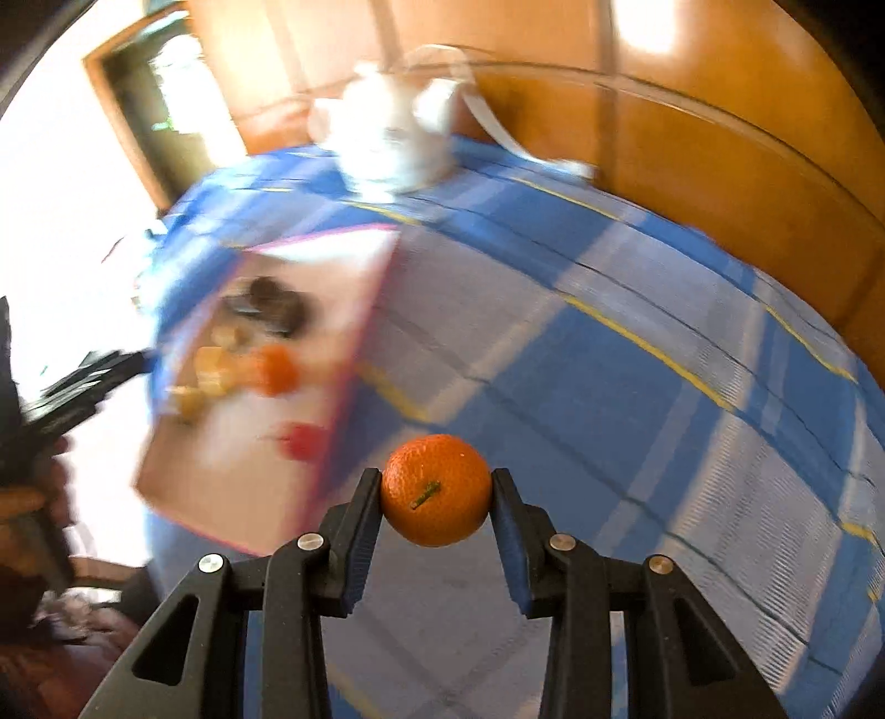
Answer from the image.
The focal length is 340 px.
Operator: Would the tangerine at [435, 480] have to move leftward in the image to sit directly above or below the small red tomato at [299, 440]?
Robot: Yes
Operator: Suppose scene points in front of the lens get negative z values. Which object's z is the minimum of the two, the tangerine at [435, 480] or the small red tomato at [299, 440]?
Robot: The small red tomato
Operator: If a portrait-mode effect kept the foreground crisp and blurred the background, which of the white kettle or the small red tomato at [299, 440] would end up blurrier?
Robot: The white kettle
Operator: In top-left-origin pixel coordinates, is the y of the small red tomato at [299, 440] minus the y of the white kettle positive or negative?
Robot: Positive
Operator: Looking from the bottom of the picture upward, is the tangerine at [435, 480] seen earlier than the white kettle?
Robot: Yes
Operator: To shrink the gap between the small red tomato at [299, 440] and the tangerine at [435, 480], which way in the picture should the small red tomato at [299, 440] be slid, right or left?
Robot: Right
